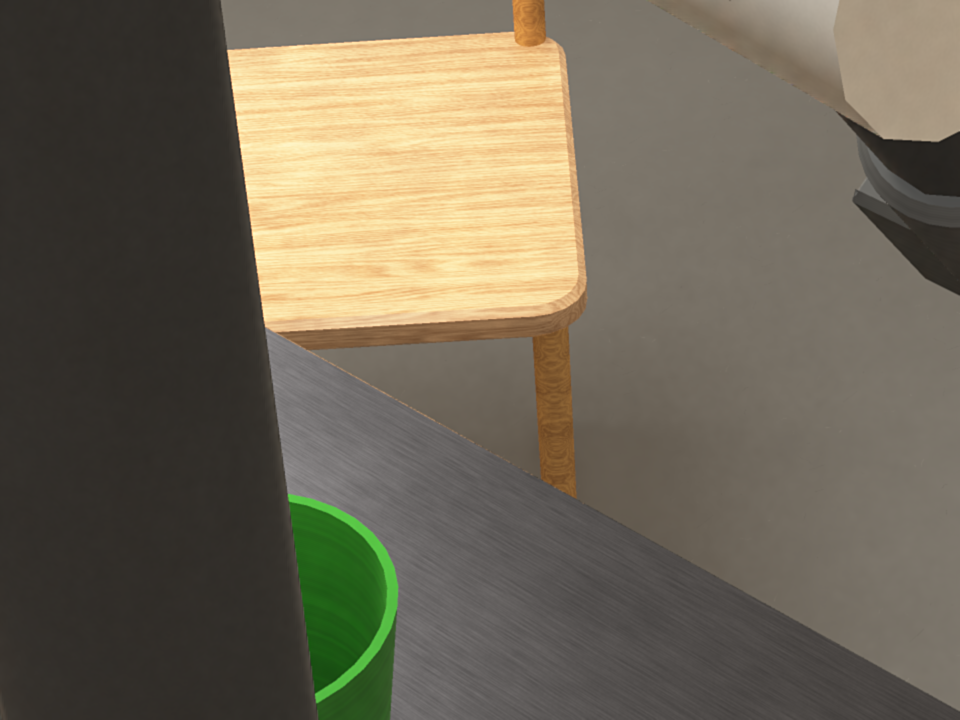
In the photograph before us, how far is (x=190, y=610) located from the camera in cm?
32.4

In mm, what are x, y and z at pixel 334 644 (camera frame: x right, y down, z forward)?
(-43, 84, 640)

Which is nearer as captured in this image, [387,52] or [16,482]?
[16,482]

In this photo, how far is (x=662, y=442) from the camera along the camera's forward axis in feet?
7.205

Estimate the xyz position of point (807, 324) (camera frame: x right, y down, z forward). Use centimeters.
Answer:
(35.2, -3.8, 233.2)

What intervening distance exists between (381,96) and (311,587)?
1276 millimetres

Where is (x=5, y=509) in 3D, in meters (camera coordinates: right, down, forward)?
(-0.068, 0.021, 0.310)

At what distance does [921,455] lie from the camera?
215.6 centimetres

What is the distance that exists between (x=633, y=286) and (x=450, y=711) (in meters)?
1.733

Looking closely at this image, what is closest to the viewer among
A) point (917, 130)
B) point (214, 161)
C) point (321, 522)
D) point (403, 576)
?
point (214, 161)

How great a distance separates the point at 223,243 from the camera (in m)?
0.299

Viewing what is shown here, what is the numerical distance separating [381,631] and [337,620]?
59mm

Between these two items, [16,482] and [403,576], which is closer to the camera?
[16,482]

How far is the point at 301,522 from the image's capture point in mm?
622

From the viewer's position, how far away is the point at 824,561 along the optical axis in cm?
204.8

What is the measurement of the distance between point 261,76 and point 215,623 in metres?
1.618

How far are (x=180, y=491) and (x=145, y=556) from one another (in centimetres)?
1.2

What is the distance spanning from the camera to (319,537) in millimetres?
622

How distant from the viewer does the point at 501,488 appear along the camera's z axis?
77.4 cm

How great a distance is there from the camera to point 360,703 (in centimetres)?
57.5

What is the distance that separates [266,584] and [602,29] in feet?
8.410

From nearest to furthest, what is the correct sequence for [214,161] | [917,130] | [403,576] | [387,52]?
1. [214,161]
2. [917,130]
3. [403,576]
4. [387,52]

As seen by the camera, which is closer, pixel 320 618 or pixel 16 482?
pixel 16 482
